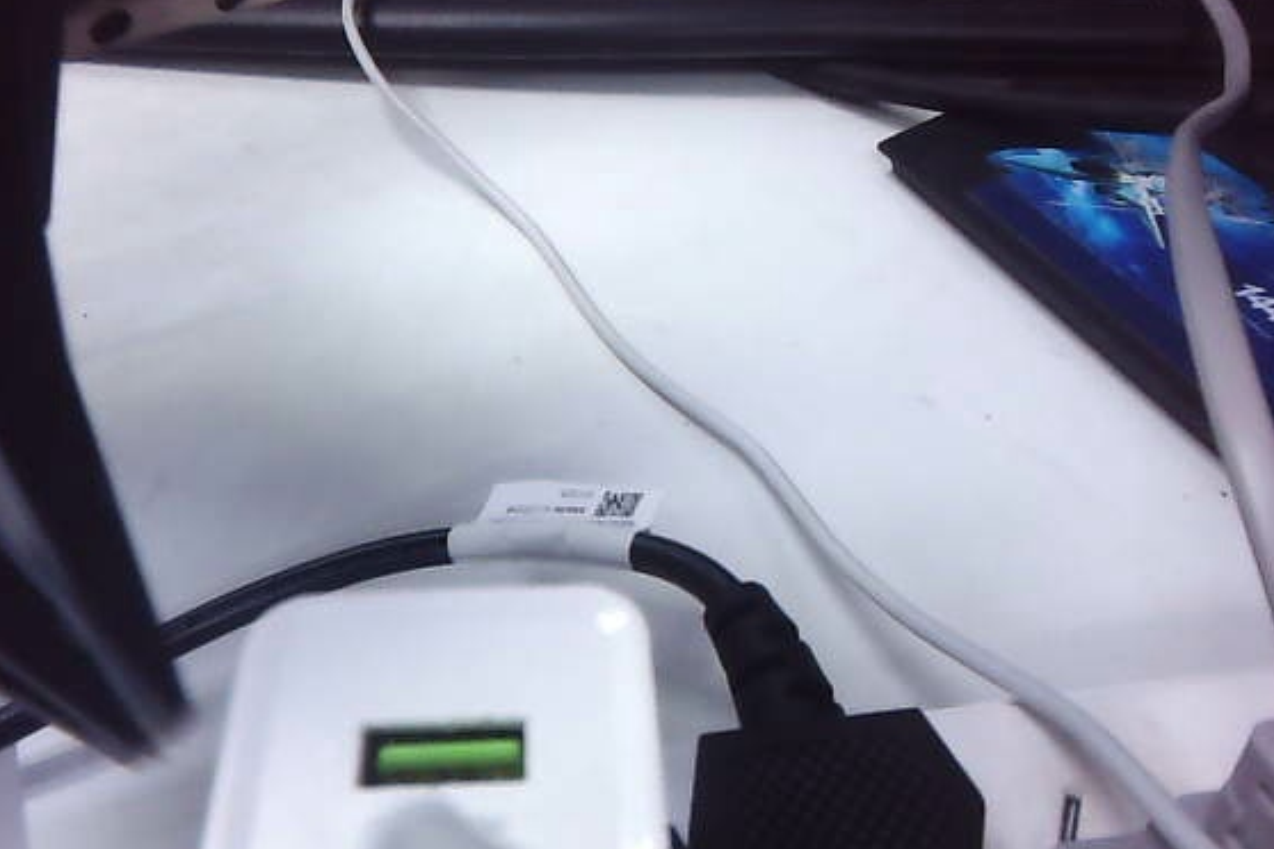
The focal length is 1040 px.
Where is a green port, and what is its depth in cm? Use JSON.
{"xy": [441, 756], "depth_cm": 7.8}
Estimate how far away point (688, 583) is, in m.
0.164
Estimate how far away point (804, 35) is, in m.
0.311
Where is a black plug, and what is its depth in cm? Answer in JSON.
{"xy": [825, 825], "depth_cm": 12.4}
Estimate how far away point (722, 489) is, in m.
0.222
